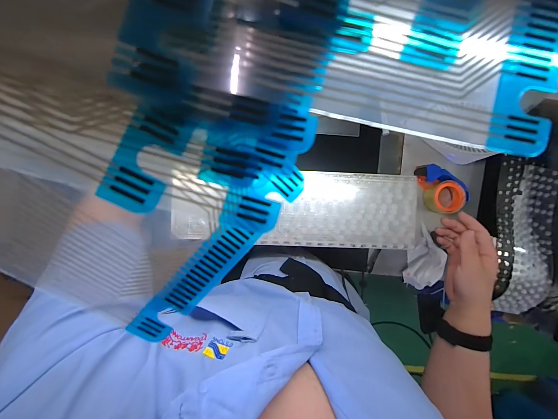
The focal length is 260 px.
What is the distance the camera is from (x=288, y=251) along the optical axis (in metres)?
0.57

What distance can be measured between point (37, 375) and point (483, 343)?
53.5 cm

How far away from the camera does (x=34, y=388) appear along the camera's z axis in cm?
16.9

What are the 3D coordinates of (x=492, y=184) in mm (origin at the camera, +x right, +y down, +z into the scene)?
(576, -68, 694)

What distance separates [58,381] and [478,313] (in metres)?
0.51

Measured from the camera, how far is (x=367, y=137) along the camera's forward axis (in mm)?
696

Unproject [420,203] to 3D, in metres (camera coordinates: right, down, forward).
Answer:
(0.387, -0.017, 0.705)

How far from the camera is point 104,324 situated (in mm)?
221

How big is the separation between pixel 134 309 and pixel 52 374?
8.1 centimetres

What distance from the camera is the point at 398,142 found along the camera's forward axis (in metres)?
0.71

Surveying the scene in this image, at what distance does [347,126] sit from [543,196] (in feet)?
1.85

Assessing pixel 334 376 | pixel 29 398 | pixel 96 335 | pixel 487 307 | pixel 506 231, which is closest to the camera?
pixel 29 398

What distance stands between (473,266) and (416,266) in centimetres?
31.3

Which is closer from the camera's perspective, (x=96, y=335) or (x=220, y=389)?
(x=220, y=389)

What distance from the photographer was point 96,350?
0.19 metres

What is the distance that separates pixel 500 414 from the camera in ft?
6.08

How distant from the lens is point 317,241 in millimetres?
442

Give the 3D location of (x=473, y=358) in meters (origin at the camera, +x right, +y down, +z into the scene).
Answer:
(0.301, 0.231, 0.399)

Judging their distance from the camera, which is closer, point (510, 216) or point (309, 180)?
point (309, 180)

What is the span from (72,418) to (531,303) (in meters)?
0.97

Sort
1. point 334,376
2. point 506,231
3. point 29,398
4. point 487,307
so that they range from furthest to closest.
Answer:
point 506,231, point 487,307, point 334,376, point 29,398

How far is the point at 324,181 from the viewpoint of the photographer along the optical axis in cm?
45.1

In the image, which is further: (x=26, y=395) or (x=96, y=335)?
(x=96, y=335)
